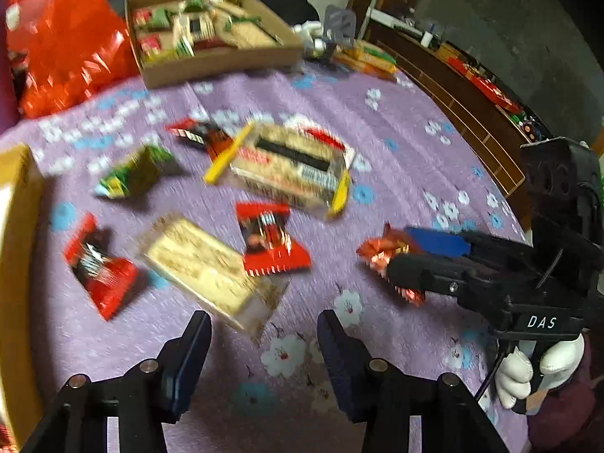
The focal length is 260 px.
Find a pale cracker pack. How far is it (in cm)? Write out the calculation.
Position in the image: (210, 268)
Endpoints: (195, 296), (226, 245)
Span in pixels = sqrt((226 - 195)^2 + (296 - 245)^2) = 60 px
Real span: about 3.4 cm
Depth = focal length * real span / span in pixels = 260 * 3.4 / 60 = 14.7 cm
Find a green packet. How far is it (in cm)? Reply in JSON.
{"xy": [131, 174], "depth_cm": 14.3}
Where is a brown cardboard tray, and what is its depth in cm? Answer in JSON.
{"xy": [210, 64], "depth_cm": 22.6}
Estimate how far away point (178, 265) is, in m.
0.137
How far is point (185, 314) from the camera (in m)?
0.134
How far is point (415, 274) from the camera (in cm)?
11.6
